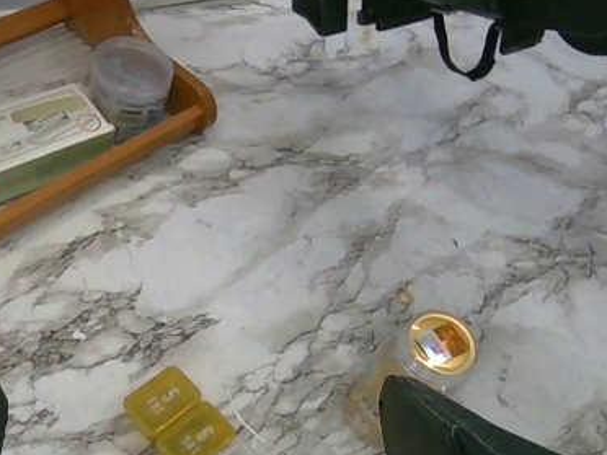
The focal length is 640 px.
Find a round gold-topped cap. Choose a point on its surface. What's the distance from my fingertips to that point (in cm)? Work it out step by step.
Where the fingertips would meet: pixel (193, 391), depth ≈ 14.9 cm
Round gold-topped cap: pixel (441, 340), depth ≈ 33.2 cm
Ahead = object depth - fingertip depth = 33.2 - 14.9 = 18.3 cm
Right of the fingertips ≈ 12.0 cm
Down from the fingertips ≈ -0.4 cm
Distance = √(ahead² + right² + down²) = √(18.3² + 12.0² + (-0.4)²) = 21.9 cm
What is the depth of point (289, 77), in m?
0.58
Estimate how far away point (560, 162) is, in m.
0.58
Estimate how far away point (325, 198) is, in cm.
50.5
